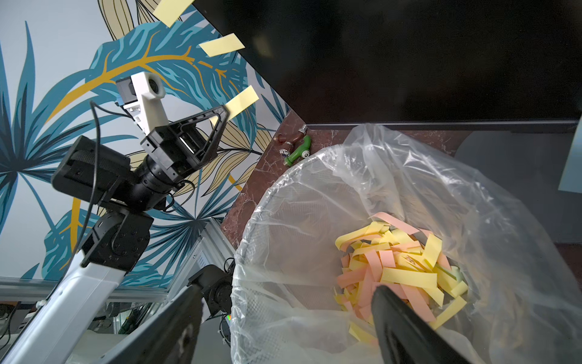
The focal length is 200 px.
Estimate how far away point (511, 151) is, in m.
0.324
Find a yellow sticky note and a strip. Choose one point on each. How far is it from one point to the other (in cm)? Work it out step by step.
Yellow sticky note: pixel (221, 46), depth ≈ 25.3 cm
Strip: pixel (397, 223), depth ≈ 29.9 cm
Offset across the image ≈ 32.4 cm
Depth offset = 29.9 − 25.3 = 4.6 cm
Total distance = √(offset across the image² + depth offset²) = √(32.4² + 4.6²) = 32.7 cm
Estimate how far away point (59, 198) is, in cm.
46.9
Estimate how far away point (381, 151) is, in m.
0.178
